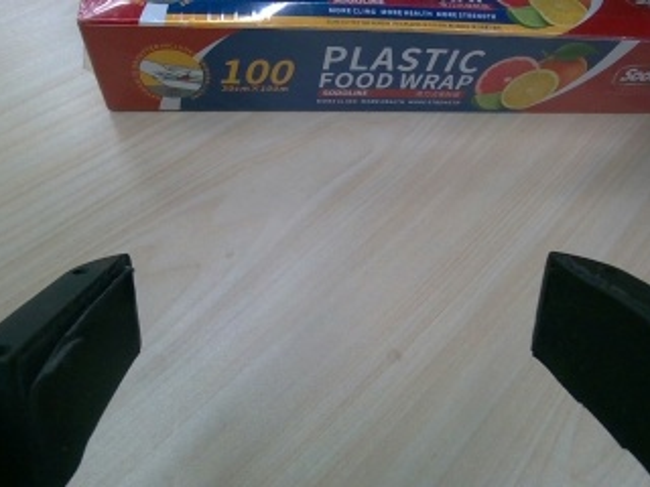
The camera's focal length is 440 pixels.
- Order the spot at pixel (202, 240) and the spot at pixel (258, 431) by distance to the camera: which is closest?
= spot at pixel (258, 431)
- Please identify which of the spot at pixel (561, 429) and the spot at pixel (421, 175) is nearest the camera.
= spot at pixel (561, 429)
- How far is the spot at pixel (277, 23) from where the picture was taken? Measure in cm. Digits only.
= 19.9
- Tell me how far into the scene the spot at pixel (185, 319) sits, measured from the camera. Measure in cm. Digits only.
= 18.0
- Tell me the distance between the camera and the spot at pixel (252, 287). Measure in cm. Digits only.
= 19.3
